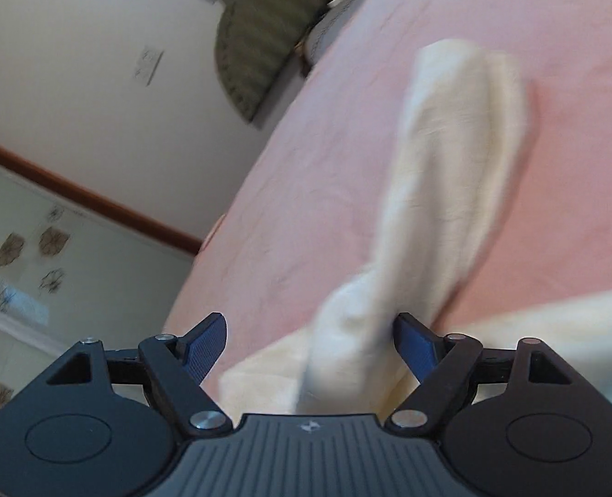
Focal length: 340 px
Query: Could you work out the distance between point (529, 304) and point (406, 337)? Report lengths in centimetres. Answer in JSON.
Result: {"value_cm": 6.5}
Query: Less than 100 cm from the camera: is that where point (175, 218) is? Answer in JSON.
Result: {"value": false}
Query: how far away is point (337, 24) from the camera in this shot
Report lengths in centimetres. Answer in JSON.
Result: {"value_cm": 79.9}
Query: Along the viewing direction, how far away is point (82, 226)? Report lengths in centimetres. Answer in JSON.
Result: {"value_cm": 142.9}
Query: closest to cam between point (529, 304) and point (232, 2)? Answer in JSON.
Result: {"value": "point (529, 304)"}
